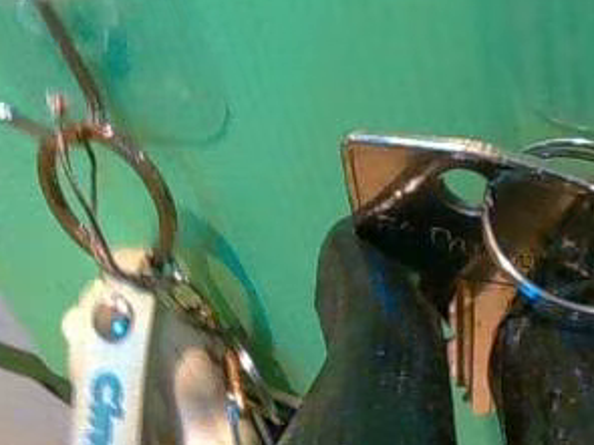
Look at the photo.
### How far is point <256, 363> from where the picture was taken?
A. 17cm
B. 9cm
A

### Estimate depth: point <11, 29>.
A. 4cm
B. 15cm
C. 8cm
B

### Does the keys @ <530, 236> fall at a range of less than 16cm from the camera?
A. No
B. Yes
B

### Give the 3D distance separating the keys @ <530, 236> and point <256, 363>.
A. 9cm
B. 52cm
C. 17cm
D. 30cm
A

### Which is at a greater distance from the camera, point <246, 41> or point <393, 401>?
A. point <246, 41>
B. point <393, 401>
A

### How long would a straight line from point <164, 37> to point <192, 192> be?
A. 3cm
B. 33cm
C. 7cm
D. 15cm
A

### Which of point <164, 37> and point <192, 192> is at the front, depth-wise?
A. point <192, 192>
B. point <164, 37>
B

